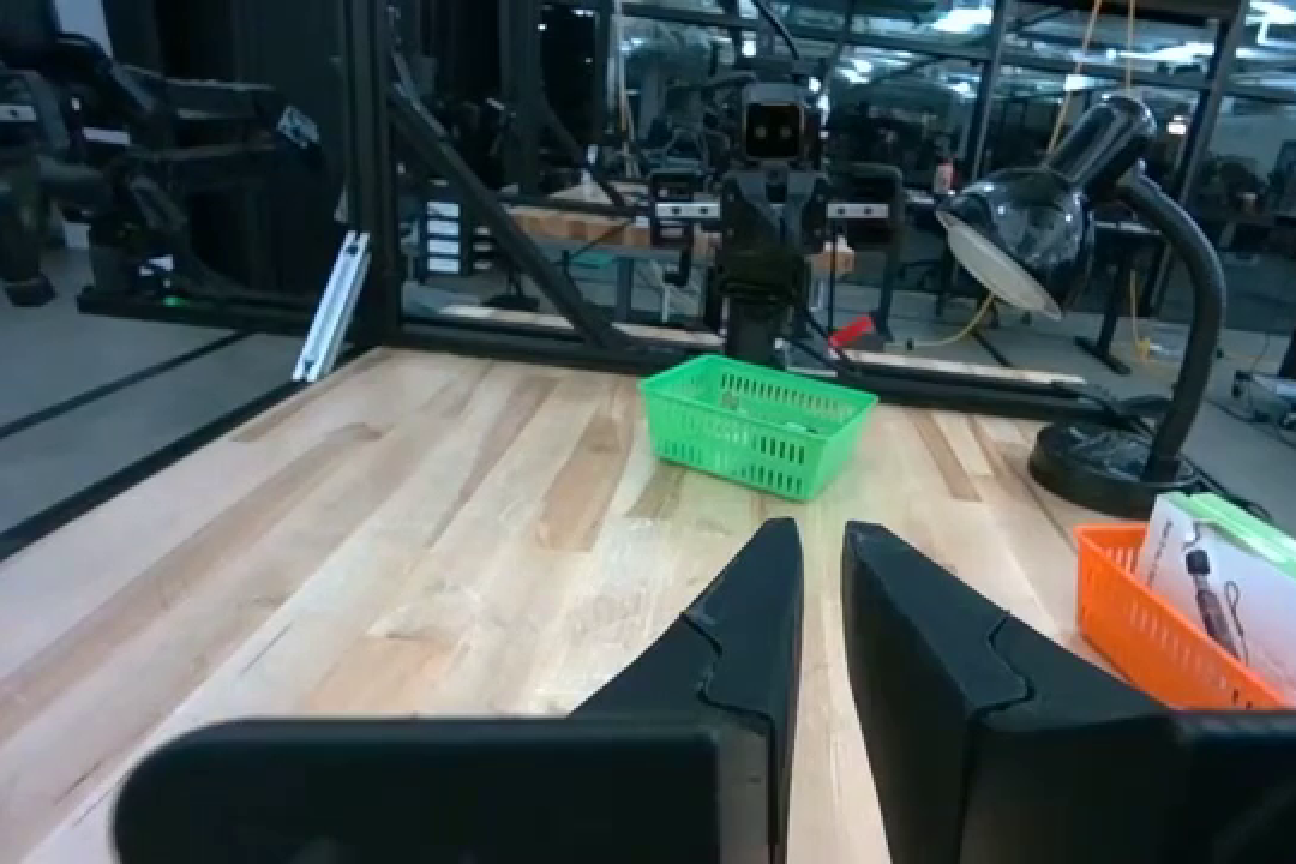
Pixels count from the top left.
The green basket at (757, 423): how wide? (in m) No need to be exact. Measured across, the green basket at (757, 423) comes to 0.15 metres.
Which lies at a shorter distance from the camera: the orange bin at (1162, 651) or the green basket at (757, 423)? Weighing the orange bin at (1162, 651) against the green basket at (757, 423) for camera distance, the nearer is the orange bin.
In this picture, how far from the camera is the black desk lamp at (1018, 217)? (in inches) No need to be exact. Seen from the camera, the black desk lamp at (1018, 217) lies at a depth of 22 inches.
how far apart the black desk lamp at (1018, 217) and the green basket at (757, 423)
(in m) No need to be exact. Measured in 3D, the distance from the black desk lamp at (1018, 217) to the green basket at (757, 423) is 0.25 metres.
